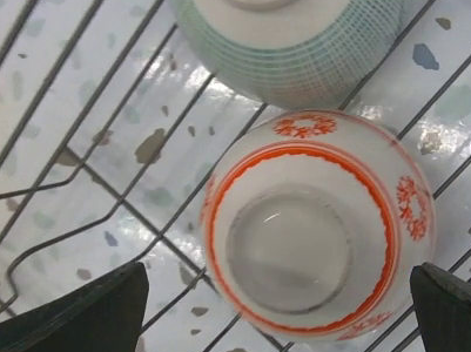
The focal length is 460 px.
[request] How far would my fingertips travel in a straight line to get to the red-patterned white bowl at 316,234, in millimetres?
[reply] 18 millimetres
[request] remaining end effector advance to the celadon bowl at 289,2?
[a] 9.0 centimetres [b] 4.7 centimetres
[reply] a
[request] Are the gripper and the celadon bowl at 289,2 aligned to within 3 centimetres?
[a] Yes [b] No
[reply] b
